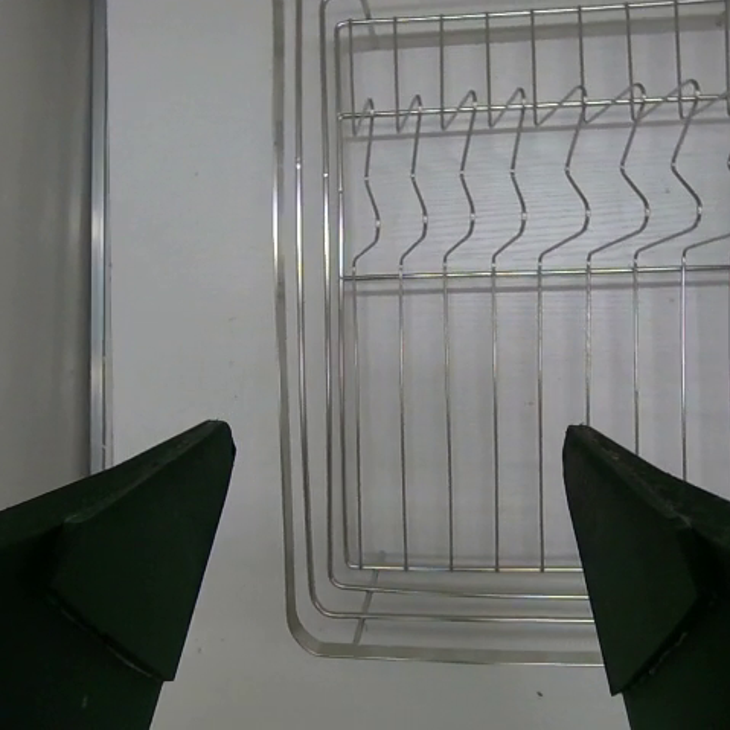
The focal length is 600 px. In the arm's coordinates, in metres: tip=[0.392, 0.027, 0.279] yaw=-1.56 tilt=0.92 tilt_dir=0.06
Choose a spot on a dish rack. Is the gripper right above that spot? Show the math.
Dish rack: pixel (560, 212)
Going straight down, the gripper lands at: (437, 406)
Gap right in the image ≈ 0.083 m
Gap up in the image ≈ 0.131 m
Image right, in the arm's axes = (cos(yaw), sin(yaw)) = (cos(-1.56), sin(-1.56)) = (0.011, -1.000)
Image up, in the arm's axes = (-sin(yaw), cos(yaw)) = (1.000, 0.011)
Move = gap right × image right + gap up × image up = 0.083 × (0.011, -1.000) + 0.131 × (1.000, 0.011) = (0.132, -0.082) m
New position = tip + move = (0.392, 0.027) + (0.132, -0.082) = (0.524, -0.055) m
Distance to move = √(0.132² + (-0.082)²) = 0.155 m
Lined up (within 0.02 m)? 0.155 ≥ 0.02, so no
